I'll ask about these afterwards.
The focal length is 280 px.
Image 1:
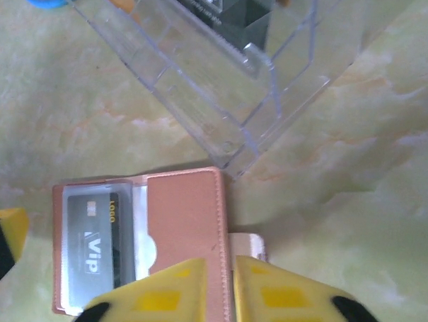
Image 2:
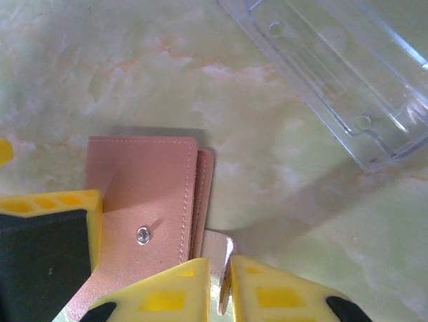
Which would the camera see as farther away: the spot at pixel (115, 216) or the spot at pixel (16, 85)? spot at pixel (16, 85)
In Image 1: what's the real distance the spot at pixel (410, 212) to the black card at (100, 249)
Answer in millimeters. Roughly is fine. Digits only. 196
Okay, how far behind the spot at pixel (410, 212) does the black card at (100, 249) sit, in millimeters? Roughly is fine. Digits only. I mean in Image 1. 62
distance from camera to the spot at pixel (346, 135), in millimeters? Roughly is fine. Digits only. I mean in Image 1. 153
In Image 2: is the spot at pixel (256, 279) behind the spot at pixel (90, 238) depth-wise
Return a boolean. false
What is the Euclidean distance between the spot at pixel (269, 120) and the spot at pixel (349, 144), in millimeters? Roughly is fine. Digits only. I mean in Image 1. 48
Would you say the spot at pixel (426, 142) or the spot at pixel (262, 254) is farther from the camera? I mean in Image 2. spot at pixel (262, 254)
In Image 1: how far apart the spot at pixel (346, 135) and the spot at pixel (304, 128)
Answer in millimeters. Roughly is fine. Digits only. 23
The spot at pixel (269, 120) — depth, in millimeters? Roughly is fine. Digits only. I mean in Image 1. 172
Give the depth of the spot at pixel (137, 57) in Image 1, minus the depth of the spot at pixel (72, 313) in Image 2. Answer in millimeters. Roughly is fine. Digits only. 50
